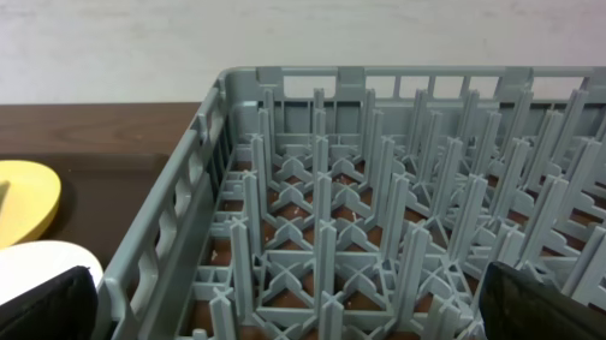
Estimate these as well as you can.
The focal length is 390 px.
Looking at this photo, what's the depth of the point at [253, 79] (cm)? 45 cm.
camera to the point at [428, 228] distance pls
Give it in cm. 36 cm.
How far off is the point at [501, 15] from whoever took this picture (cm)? 55 cm.
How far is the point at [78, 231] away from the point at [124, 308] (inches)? 8 in.
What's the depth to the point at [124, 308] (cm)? 19 cm.
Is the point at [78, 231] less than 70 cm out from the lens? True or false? True.
